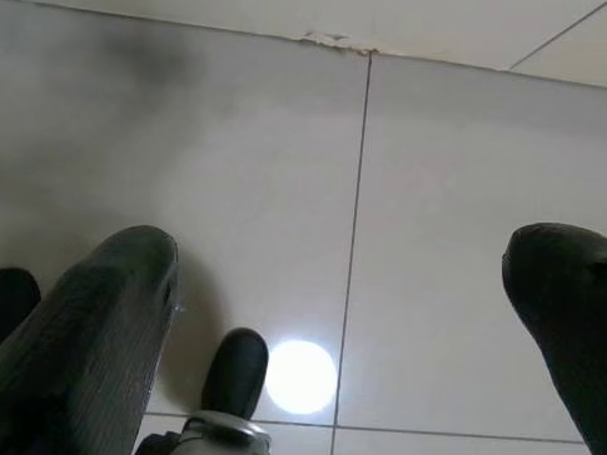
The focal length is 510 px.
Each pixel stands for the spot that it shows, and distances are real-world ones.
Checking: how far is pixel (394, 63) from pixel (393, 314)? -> 35.6 centimetres
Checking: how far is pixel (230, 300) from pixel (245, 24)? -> 35.4 centimetres
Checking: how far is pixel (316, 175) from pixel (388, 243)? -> 13.8 centimetres
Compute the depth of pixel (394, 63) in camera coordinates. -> 71.3 centimetres
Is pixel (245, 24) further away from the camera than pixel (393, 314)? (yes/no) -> no
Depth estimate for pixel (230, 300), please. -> 67.4 centimetres
